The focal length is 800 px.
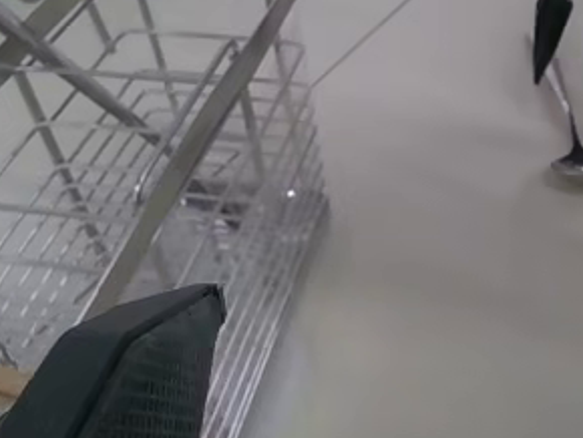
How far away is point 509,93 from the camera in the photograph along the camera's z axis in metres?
0.442

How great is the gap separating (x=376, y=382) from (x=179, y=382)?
0.787ft

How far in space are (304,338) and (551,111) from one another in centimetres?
19.4

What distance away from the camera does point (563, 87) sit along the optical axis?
1.434 feet

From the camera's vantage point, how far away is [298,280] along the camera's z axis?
1.201 feet

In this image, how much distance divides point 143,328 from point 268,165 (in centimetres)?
26.4

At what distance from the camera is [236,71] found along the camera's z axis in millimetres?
257

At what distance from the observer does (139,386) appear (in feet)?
0.253

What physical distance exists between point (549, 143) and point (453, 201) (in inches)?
2.61

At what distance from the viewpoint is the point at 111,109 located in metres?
0.301

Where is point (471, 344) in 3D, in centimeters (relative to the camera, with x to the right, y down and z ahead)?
(7.4, 5.3, 32.5)

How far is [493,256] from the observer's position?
14.13 inches

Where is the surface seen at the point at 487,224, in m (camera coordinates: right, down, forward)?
(0.093, 0.002, 0.374)

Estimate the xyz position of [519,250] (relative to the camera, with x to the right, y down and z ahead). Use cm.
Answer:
(10.5, 1.4, 35.9)

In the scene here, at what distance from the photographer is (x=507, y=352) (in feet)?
1.047

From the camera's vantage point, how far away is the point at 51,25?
0.968 ft
